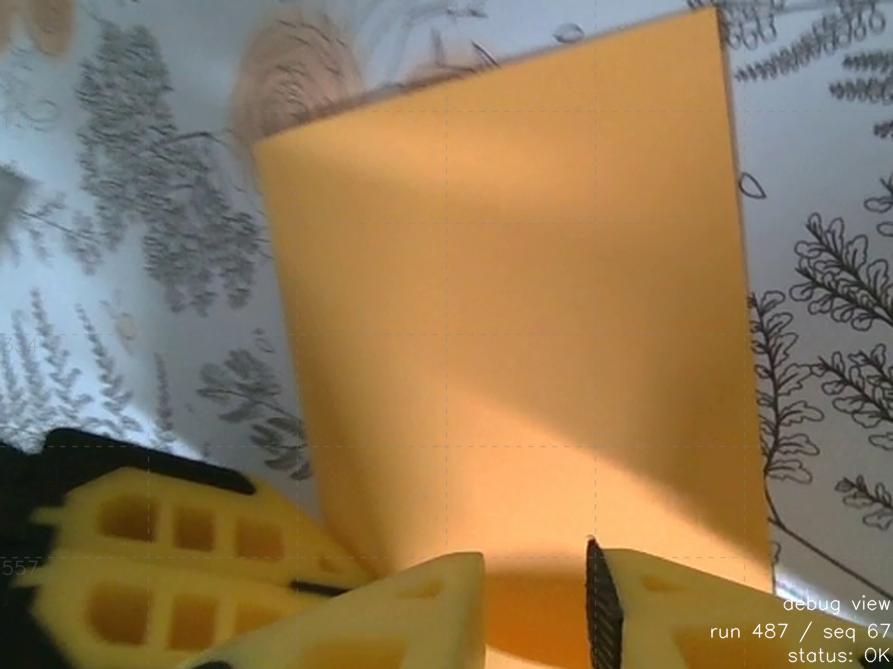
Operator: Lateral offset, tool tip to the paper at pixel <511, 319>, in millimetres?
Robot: 5 to the left
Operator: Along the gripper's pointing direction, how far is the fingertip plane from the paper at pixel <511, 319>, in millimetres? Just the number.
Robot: 36
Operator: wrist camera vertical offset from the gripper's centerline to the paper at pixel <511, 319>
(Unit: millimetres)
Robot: 22 up
